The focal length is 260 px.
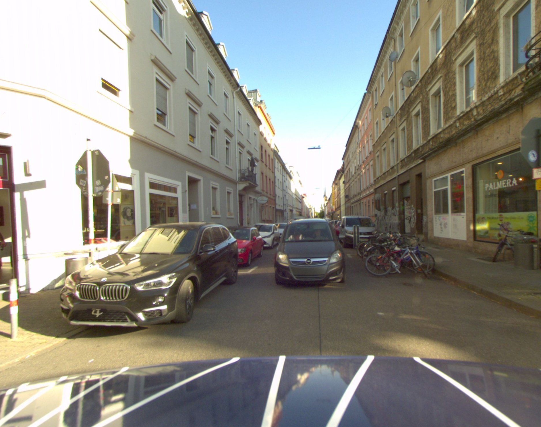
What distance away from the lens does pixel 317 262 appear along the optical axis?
18.9ft

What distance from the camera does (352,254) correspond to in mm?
12465

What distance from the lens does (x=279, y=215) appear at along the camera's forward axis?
41.0 meters

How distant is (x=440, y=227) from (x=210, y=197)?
39.5ft

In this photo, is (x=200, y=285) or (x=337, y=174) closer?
(x=200, y=285)

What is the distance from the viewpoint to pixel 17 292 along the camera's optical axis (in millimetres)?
5863

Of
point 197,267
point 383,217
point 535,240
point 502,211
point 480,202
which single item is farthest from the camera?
point 383,217

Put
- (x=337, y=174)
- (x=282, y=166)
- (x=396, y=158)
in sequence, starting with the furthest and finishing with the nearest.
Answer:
(x=337, y=174) → (x=282, y=166) → (x=396, y=158)

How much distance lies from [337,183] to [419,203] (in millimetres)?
63870

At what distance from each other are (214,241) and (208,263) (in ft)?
2.85

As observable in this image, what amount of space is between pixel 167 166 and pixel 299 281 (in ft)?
26.9

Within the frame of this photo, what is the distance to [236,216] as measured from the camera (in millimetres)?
19917

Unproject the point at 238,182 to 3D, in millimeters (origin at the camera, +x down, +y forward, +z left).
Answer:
(-2403, 20557, 2457)

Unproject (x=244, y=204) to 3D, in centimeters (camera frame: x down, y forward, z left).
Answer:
(-76, 2282, 227)

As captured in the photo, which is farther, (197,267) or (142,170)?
(142,170)

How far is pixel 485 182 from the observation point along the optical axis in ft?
29.7

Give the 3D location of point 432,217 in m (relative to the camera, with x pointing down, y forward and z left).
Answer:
(0.23, 12.50, -7.99)

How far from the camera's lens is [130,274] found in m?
4.13

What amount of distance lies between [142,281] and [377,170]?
24895mm

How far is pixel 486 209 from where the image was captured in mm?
8857

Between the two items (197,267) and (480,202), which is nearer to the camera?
(197,267)

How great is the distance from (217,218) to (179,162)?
4855mm

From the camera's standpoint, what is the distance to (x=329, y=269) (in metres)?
5.81
